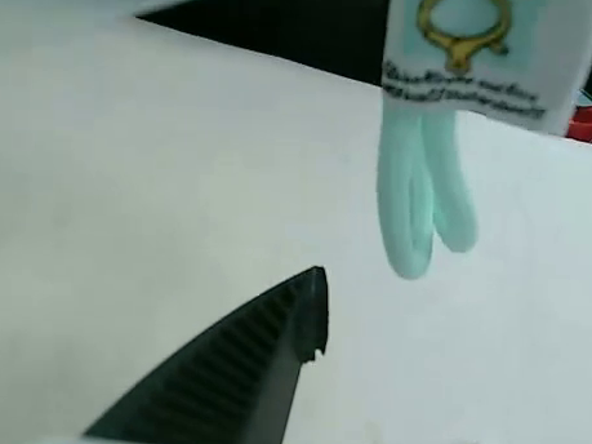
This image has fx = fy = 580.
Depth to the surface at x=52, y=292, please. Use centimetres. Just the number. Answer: 25.5
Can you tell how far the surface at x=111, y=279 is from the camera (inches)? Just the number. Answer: 10.4
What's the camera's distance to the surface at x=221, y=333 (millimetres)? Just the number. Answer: 113
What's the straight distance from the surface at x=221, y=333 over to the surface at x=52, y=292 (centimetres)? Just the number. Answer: 16.6
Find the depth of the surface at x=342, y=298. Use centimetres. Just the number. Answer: 27.8
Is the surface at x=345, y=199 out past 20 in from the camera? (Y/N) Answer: N
